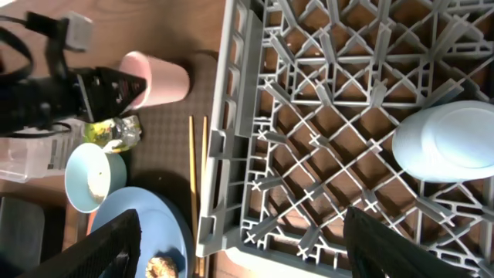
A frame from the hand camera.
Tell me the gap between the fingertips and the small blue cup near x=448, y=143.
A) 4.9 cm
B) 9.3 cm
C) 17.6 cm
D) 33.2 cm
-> C
